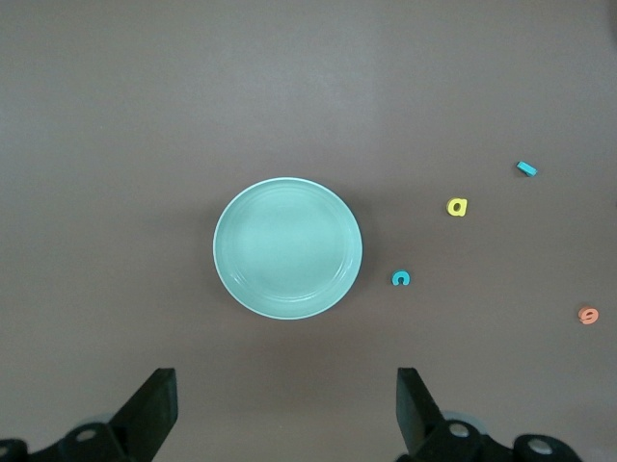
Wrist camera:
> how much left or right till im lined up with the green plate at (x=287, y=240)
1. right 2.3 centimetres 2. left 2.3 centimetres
2. left 2.3 centimetres
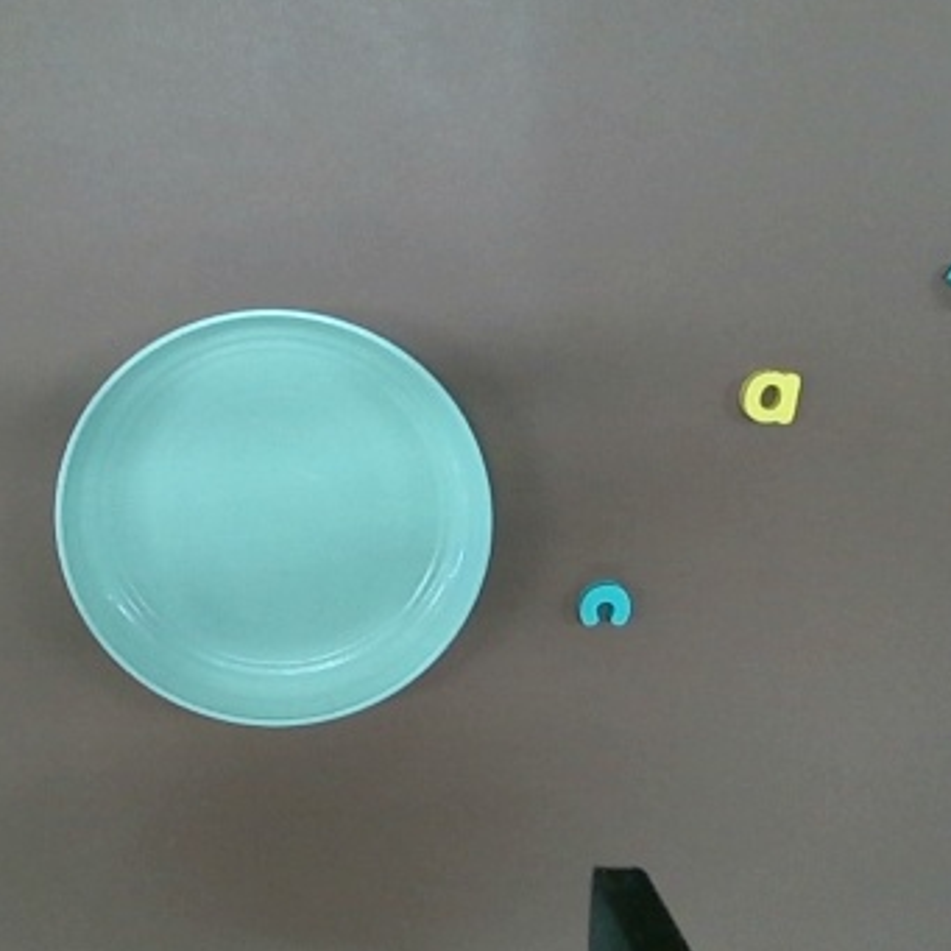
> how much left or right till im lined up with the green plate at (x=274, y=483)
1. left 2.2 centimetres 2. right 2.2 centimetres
1. left 2.2 centimetres
